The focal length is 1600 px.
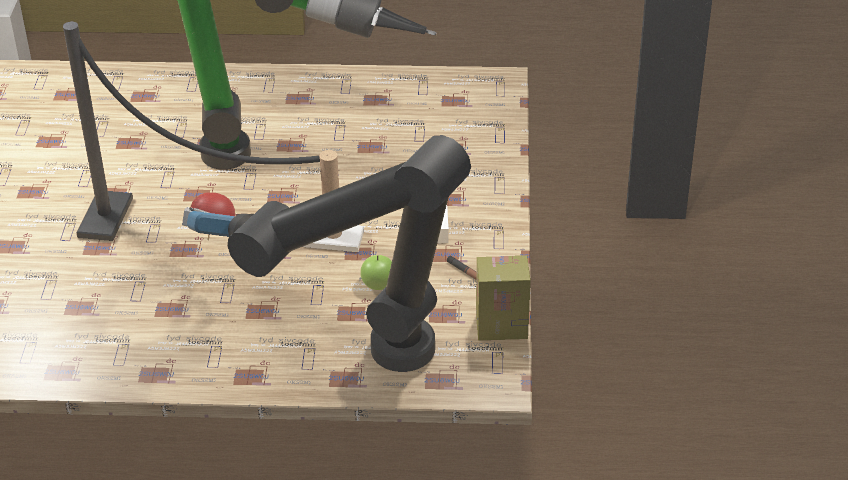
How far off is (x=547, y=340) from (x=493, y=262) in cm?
135.8

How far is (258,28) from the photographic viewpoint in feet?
16.05

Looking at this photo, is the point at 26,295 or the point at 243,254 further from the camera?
the point at 26,295

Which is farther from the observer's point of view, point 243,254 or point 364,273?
point 364,273

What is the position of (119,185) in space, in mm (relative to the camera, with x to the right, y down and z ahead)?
(-553, -99, 2913)

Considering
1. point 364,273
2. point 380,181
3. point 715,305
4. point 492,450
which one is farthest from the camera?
point 715,305

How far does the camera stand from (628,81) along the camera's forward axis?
15.411ft

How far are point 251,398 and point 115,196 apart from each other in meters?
0.56

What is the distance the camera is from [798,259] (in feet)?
13.41

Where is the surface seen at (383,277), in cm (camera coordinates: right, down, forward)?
(-6.7, 6.2, 265.5)

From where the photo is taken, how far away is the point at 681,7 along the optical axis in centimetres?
379.3

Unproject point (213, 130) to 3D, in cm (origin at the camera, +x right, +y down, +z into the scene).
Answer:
(-38.0, -19.7, 289.1)

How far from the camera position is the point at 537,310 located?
3.96m

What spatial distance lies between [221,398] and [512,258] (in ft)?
1.67

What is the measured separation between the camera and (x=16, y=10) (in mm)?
3790

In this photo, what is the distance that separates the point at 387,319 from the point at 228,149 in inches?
24.18

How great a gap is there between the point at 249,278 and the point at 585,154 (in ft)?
6.22

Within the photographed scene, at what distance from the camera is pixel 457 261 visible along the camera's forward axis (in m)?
2.72

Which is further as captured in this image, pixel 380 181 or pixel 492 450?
pixel 492 450

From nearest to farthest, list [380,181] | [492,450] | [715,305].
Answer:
[380,181] → [492,450] → [715,305]

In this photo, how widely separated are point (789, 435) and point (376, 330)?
1.47m

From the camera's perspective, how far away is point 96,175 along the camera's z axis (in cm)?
276.5

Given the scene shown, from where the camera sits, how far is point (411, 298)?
8.065ft
